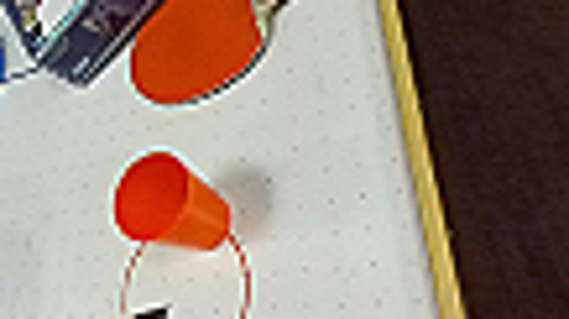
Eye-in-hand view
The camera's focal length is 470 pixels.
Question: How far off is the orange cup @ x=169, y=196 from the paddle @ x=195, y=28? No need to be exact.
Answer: It's about 8 in.

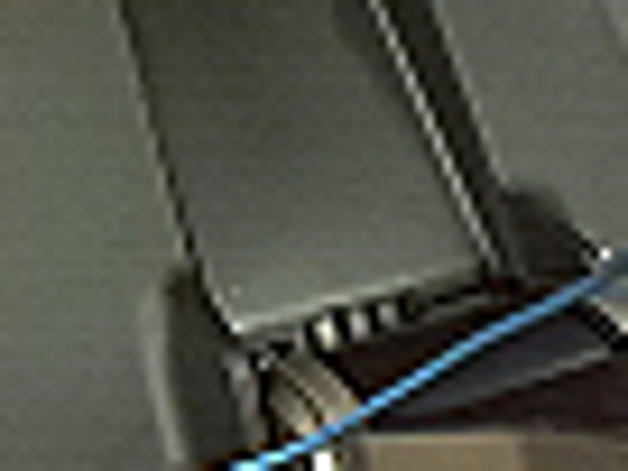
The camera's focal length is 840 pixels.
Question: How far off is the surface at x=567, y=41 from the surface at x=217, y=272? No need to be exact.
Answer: It's about 11 in.

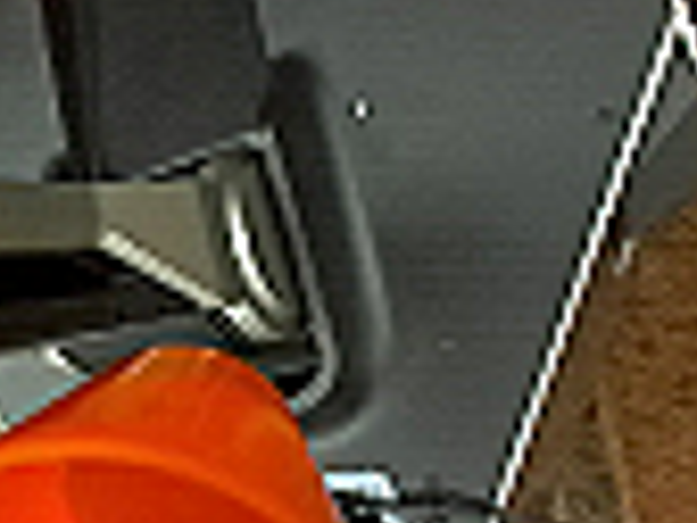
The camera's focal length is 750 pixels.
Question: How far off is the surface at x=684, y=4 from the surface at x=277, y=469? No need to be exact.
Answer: It's about 15 in.

